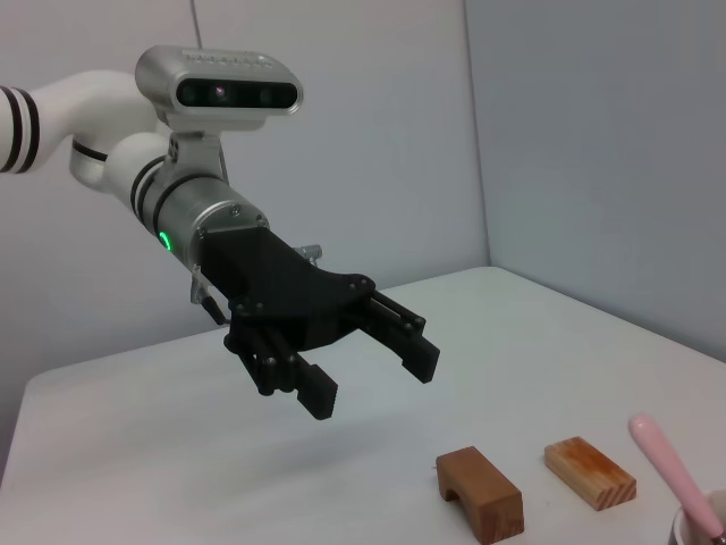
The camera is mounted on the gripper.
Quick one: depth of point (374,445) in cm? Number only. 54.4
Quick one: depth of point (41,44) in cm? Number only. 74.9
Quick one: depth of point (524,92) in cm? Number only. 79.9
Quick one: depth of point (604,237) in cm? Number only. 72.5
Quick one: depth of point (393,97) in cm? Number only. 88.3
Quick one: depth of point (399,414) in cm? Number only. 58.8
Taking depth into account, what's the distance between point (41,44) and point (524,92) in cm? Number only. 53.7
